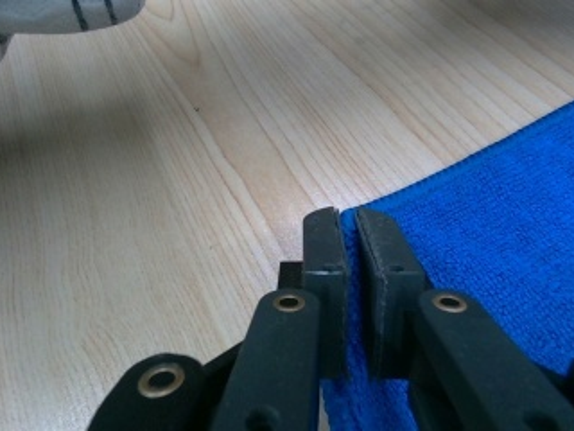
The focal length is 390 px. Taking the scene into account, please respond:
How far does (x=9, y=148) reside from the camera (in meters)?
0.168

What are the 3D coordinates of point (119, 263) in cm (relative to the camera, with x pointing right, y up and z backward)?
(-5.6, -1.6, -13.5)

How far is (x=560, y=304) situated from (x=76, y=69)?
0.697ft

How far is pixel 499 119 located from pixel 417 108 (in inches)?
1.27

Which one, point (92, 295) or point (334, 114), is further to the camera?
point (334, 114)

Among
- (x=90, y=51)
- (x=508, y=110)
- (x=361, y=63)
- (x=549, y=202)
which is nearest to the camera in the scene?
(x=549, y=202)

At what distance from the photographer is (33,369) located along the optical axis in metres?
0.121

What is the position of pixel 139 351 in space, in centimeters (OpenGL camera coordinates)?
(-4.4, -4.1, -12.0)

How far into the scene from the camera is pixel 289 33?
18.6 cm

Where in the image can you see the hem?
(348, 219)

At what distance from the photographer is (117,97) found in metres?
0.176

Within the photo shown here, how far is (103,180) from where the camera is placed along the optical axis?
15.4cm

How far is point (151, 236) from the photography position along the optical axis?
0.457ft

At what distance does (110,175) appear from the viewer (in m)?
0.155

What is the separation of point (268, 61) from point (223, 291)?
0.108 meters

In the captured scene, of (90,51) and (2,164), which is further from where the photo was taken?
(90,51)

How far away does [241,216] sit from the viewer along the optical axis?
13.9 cm

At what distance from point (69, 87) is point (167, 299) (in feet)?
0.388
